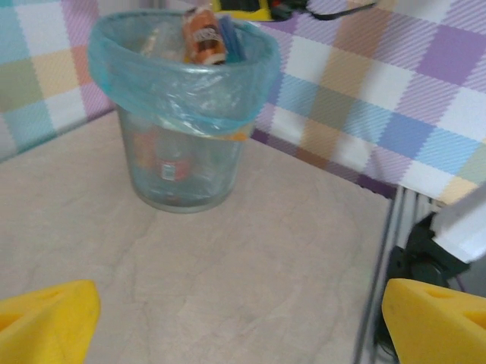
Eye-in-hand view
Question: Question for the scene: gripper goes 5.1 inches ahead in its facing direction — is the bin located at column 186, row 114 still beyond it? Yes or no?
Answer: yes

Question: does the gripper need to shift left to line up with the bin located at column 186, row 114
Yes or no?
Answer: yes

